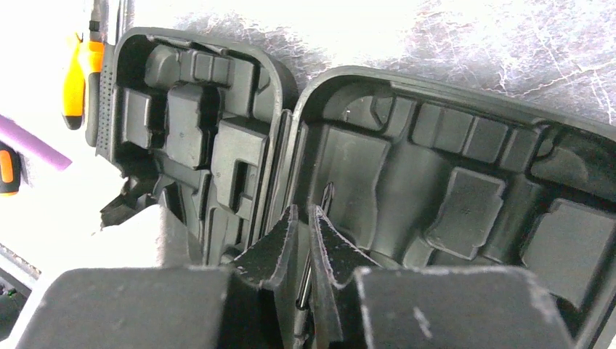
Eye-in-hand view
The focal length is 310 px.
Prompt: How far ahead, along the approach direction, is the screwdriver at (328, 195) from the gripper fingers in cm?
Response: About 1.1 cm.

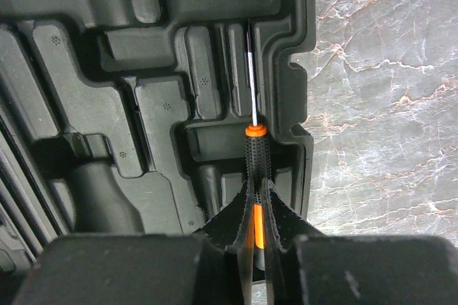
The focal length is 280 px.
Prompt: How far ahead, along the approach direction, is the slim screwdriver at (256, 152) from the gripper fingers in cm?
Response: About 0.7 cm.

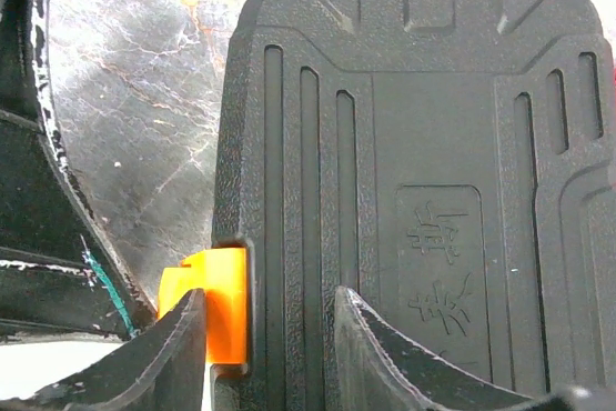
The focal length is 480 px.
Prompt: How far ahead, along the approach direction, is the lid at (432, 142) from the gripper fingers in cm?
Response: About 4.9 cm.

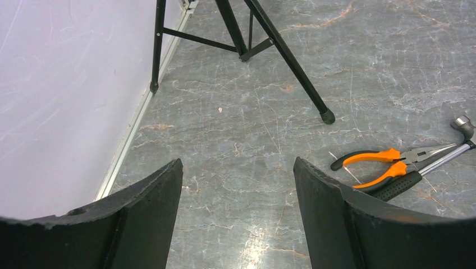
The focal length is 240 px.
Prompt: How far ahead, along the approach direction, is the small hammer at (449, 156) from the gripper fingers in cm?
Response: About 10.4 cm.

